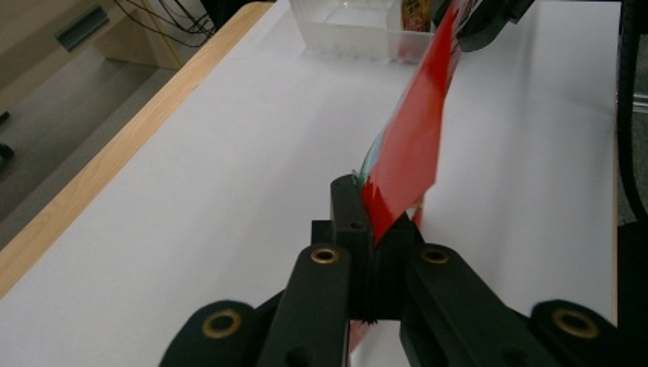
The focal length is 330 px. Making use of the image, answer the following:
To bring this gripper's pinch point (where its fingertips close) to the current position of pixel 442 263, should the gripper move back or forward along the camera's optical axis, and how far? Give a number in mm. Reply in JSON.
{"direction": "back", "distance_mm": 41}

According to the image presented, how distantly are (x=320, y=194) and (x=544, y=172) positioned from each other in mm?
208

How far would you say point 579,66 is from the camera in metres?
0.365

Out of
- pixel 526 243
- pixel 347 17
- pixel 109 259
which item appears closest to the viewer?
pixel 526 243

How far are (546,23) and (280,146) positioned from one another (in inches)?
14.58

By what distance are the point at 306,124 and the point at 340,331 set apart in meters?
0.349

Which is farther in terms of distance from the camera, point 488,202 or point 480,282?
point 488,202

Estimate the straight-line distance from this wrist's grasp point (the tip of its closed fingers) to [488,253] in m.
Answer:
0.204

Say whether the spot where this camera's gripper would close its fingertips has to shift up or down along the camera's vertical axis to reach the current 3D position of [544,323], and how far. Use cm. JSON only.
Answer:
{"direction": "down", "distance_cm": 1.8}

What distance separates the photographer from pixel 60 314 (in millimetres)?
305

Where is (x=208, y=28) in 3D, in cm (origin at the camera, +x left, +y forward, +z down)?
(57.0, 164.3, -77.1)

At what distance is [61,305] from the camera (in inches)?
12.22

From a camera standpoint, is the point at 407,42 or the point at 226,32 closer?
the point at 407,42

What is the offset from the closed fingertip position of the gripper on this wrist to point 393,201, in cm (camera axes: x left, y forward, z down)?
(-0.7, -3.1, -0.2)

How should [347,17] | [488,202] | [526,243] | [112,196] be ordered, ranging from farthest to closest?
1. [347,17]
2. [112,196]
3. [488,202]
4. [526,243]

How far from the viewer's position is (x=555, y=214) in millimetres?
275

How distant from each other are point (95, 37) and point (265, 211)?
1360 mm

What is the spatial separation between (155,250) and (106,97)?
1.609 m

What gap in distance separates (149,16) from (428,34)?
56.50 inches

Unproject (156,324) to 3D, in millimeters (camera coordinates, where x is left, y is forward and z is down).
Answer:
(143, 283, 123)

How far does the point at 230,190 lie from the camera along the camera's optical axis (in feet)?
1.161

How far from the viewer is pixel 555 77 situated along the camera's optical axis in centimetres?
36.2

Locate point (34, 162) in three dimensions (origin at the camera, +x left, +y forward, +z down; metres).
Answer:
(1.231, 1.399, -0.084)

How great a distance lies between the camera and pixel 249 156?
377mm

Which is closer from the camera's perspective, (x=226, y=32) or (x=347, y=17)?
(x=347, y=17)

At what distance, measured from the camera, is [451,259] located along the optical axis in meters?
0.073

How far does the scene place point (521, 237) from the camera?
26.9 centimetres
